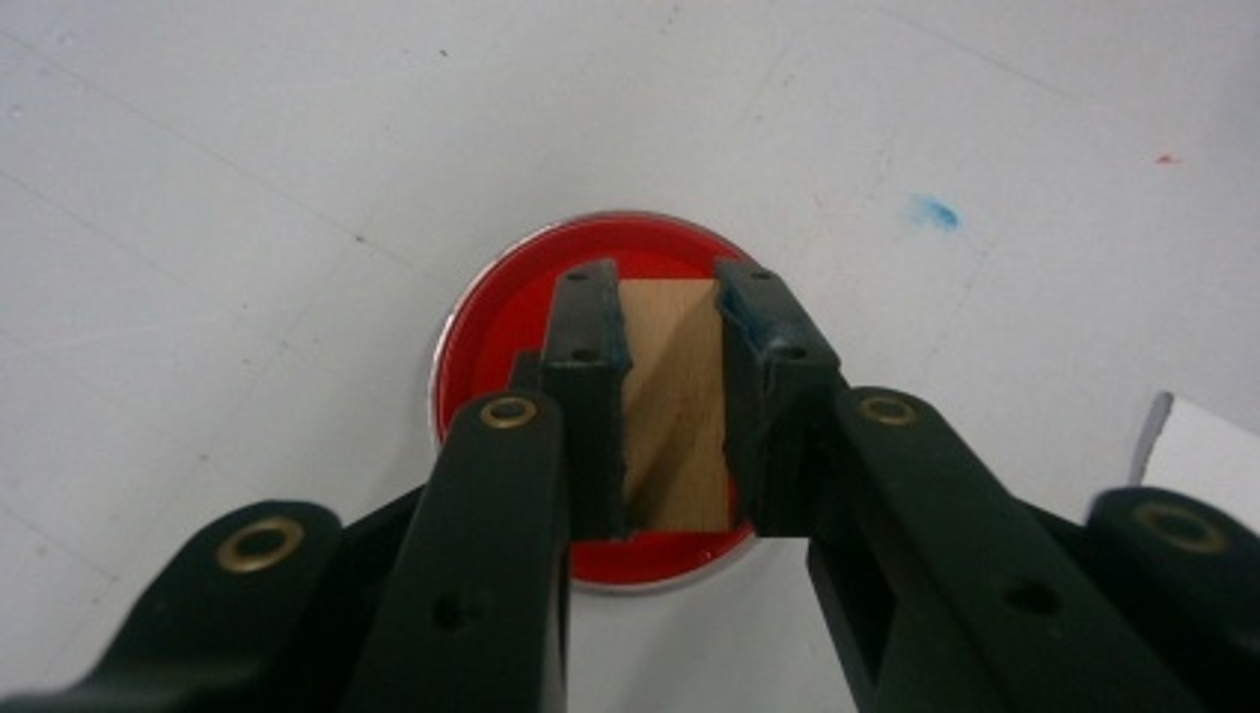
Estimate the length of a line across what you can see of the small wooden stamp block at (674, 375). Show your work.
Real size ~ 3.9 cm
Endpoints: (672, 279), (679, 531)
Apparent size = sqrt((679 - 672)**2 + (531 - 279)**2) = 252 px
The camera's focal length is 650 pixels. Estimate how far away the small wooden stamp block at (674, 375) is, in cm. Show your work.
Depth = focal length * real size / apparent size = 650 * 3.9 / 252 = 10.1 cm
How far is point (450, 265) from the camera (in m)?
0.152
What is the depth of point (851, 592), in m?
0.074
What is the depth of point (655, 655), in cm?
13.4
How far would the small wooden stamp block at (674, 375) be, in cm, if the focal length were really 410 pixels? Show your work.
Depth = focal length * real size / apparent size = 410 * 3.9 / 252 = 6.3 cm
